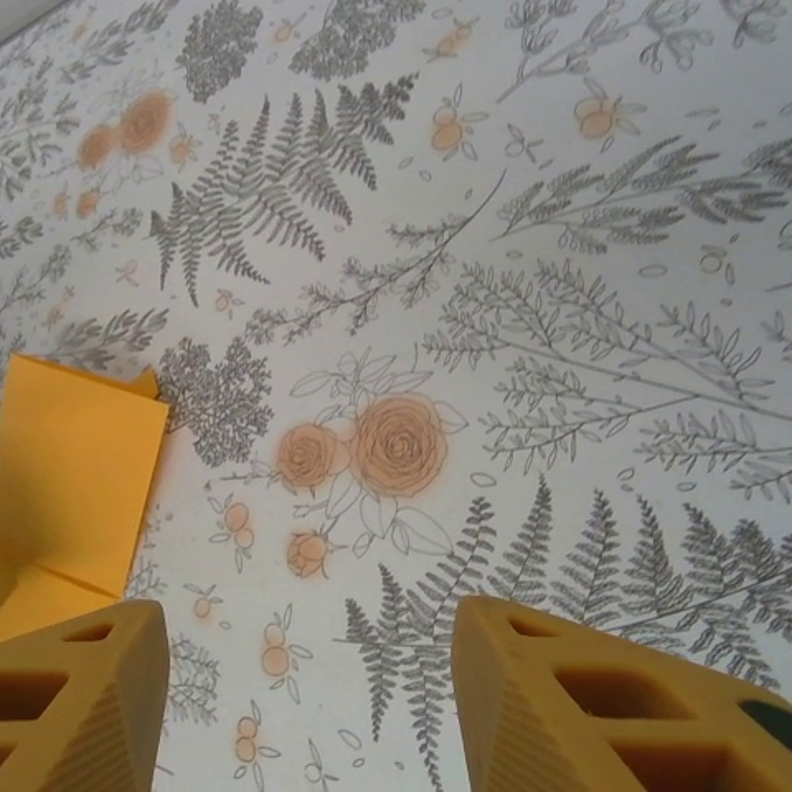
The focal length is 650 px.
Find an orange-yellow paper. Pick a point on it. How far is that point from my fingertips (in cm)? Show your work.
Where the fingertips would meet: at (310, 631), depth ≈ 9.4 cm
Orange-yellow paper: at (80, 436), depth ≈ 32.1 cm
Forward = object depth − fingertip depth = 32.1 − 9.4 = 22.7 cm
Right of the fingertips ≈ -11.3 cm
Down from the fingertips ≈ -1.4 cm
Straight-line distance = √(forward² + right² + down²) = √(22.7² + (-11.3)² + (-1.4)²) = 25.4 cm
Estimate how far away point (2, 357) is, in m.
0.403
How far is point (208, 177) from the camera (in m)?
0.337
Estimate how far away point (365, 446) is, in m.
0.258
